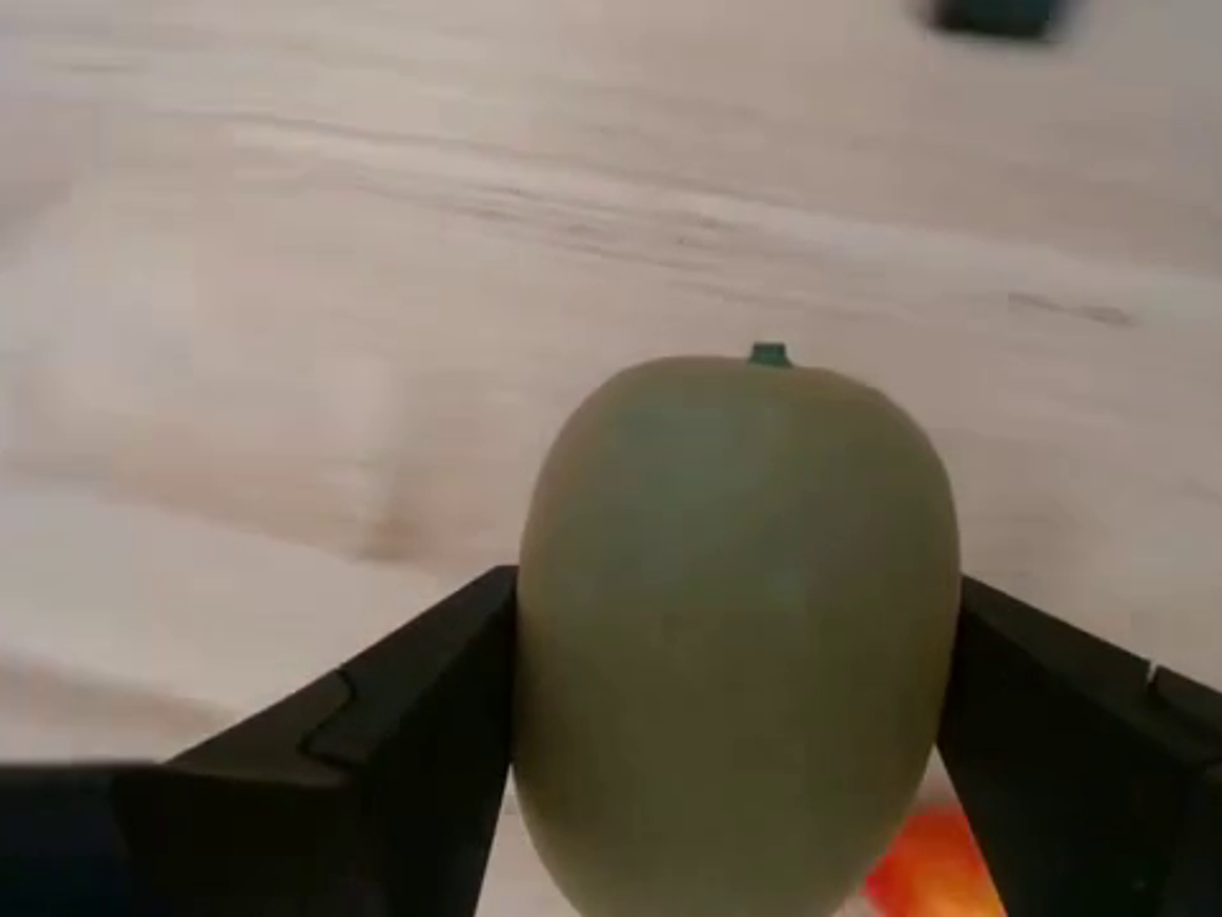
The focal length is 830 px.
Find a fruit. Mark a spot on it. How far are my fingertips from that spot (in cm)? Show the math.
Where the fingertips would meet: pixel (725, 611), depth ≈ 11.0 cm
Fruit: pixel (739, 574), depth ≈ 7.8 cm
Forward = object depth - fingertip depth = 7.8 - 11.0 = -3.2 cm
Right of the fingertips ≈ -0.2 cm
Down from the fingertips ≈ -0.9 cm
Total distance = √(forward² + right² + down²) = √((-3.2)² + (-0.2)² + (-0.9)²) = 3.3 cm
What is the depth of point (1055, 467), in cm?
16.4
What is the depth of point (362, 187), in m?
0.182
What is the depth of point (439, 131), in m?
0.179
